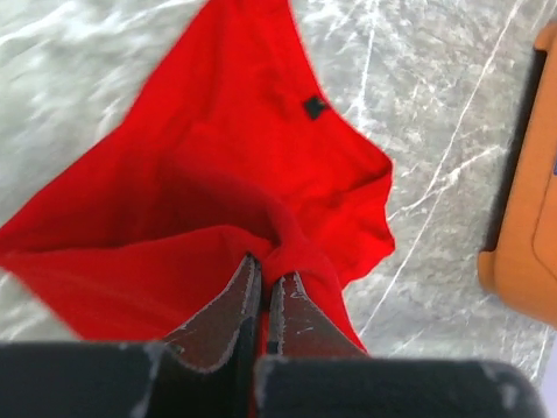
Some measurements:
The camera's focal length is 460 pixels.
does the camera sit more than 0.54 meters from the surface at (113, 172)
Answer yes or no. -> no
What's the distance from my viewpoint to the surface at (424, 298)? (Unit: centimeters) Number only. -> 47.5
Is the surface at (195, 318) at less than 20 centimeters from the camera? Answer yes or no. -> yes
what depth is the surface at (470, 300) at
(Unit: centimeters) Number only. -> 52.5
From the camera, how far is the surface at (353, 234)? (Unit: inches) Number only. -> 15.0
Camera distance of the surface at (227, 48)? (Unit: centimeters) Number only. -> 29.5
